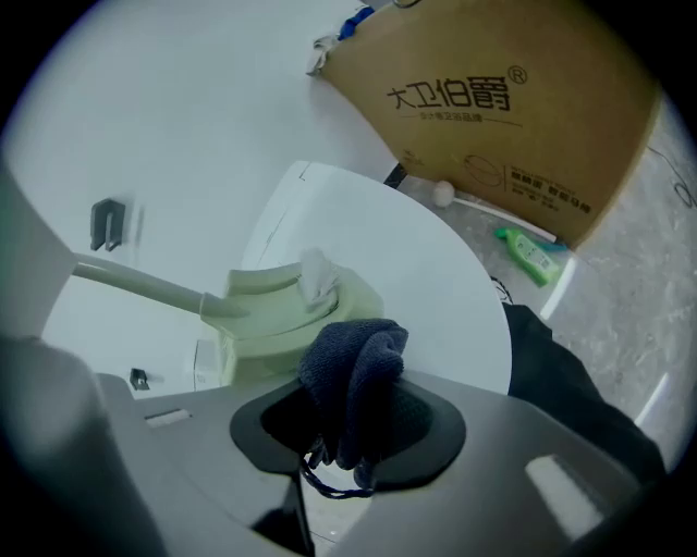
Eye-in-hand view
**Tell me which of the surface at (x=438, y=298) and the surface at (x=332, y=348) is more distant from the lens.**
My answer is the surface at (x=438, y=298).

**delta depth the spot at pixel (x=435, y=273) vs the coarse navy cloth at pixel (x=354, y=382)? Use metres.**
I'd say 0.048 m.

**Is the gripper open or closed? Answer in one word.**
Closed

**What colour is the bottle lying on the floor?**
Bright green

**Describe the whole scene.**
A gripper holds a dark navy cloth above a rounded white surface, next to a pale green plastic item with a long handle. A large brown cardboard box with Chinese writing stands on a grey floor, near a green bottle and a white stick with a rounded end. Small dark fittings are on the white wall to the left.

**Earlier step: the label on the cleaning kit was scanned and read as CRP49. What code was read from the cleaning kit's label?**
CRP49

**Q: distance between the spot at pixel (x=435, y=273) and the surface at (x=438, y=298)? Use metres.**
0.021 m or so.

